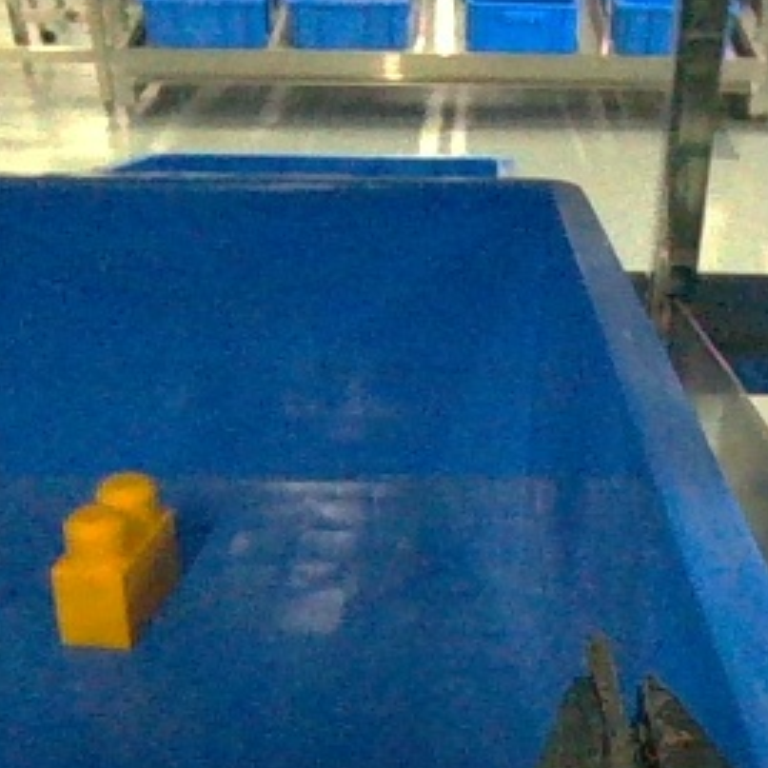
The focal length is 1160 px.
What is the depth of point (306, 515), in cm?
61.8
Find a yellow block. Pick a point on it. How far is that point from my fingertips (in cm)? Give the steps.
Where the fingertips would meet: at (613, 728), depth: about 10.0 cm
Yellow block: at (112, 563), depth: about 49.0 cm
Forward = object depth - fingertip depth = 49.0 - 10.0 = 39.0 cm
Right of the fingertips: about -17.8 cm
Down from the fingertips: about 1.9 cm
Total distance = sqrt(forward^2 + right^2 + down^2) = sqrt(39.0^2 + (-17.8)^2 + 1.9^2) = 42.9 cm
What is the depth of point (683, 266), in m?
1.026
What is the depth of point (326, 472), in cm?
65.9
